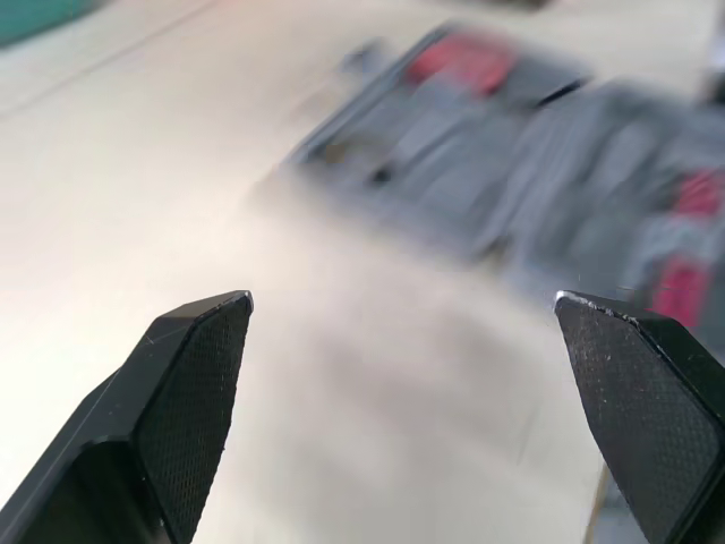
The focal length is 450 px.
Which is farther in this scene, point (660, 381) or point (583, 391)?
point (583, 391)

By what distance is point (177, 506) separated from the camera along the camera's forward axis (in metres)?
0.065

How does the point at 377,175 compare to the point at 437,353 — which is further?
the point at 377,175

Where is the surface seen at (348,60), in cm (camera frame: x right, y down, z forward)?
(-1.0, -13.4, 28.1)

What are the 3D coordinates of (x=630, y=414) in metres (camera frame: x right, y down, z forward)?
(0.045, 0.024, 0.075)

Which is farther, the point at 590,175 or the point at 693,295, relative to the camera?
the point at 590,175

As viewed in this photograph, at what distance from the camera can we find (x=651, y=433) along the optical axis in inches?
2.70

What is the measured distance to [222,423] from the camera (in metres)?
0.083

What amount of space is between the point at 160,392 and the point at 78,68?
0.358 m

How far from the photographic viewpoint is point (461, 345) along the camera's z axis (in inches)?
7.61

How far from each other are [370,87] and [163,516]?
27.3 cm

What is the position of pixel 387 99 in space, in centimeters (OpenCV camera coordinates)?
(1.6, -11.3, 29.3)

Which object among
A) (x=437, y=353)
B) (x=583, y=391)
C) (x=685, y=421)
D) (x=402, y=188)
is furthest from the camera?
(x=402, y=188)

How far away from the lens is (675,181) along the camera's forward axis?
0.839 feet

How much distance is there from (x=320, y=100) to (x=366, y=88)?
0.119ft

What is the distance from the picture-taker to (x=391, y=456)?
0.153 metres

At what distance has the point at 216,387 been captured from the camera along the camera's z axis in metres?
0.080

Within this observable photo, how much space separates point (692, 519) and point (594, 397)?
28 mm

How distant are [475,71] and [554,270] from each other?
6.24 inches

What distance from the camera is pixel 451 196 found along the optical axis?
0.245 m

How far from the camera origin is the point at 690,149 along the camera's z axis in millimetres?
267

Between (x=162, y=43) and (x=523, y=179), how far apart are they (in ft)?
0.970

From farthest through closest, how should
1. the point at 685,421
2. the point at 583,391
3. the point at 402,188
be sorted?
the point at 402,188
the point at 583,391
the point at 685,421
